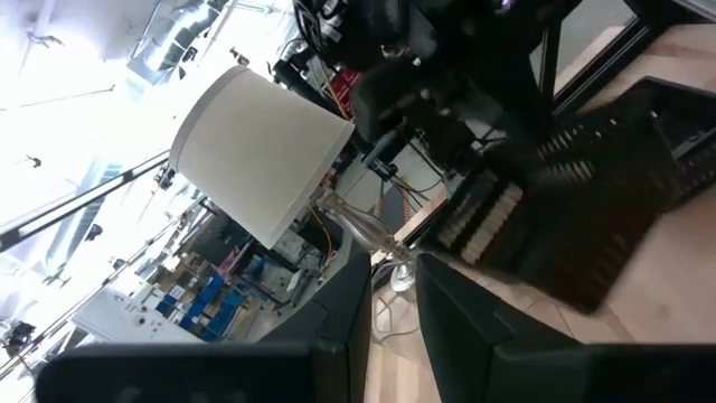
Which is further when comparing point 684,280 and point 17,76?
point 17,76

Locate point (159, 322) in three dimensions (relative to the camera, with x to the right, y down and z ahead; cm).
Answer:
(-245.4, 143.3, 436.9)

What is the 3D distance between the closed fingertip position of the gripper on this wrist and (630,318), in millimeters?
337

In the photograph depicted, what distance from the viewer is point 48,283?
11.733 ft

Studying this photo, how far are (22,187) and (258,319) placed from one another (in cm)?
301.7

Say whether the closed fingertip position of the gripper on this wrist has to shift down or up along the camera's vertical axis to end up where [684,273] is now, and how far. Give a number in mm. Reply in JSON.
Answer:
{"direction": "down", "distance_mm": 42}

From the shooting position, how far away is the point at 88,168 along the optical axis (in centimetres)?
313.0

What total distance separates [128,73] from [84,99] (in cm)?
39.4

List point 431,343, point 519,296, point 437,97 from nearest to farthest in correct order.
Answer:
point 431,343, point 437,97, point 519,296

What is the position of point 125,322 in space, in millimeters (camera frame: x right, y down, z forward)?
(-2718, 1361, 4142)

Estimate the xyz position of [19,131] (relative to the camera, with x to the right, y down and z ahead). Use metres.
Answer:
(-2.277, -0.489, 2.391)

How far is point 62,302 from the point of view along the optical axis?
12.282 ft

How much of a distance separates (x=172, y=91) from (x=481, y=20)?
3866 millimetres

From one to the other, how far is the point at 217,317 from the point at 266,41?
341.3cm

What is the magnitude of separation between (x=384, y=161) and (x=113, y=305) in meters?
4.342

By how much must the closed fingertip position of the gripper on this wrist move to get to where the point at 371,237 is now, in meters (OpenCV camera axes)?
(0.009, 0.041, 0.550)

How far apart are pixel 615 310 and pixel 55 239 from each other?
4.379 meters

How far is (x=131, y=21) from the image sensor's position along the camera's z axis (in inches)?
104.29

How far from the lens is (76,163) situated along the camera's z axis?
117.49 inches

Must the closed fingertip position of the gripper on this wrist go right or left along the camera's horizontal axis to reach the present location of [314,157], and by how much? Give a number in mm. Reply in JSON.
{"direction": "left", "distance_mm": 77}

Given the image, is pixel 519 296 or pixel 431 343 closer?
pixel 431 343

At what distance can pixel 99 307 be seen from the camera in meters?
4.030

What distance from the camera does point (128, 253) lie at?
13.992 feet

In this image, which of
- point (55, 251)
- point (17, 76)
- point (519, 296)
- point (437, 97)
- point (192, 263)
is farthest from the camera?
point (192, 263)

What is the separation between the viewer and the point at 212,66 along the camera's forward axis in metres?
3.595

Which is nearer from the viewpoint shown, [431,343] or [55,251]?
[431,343]

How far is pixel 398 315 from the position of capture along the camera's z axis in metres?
0.678
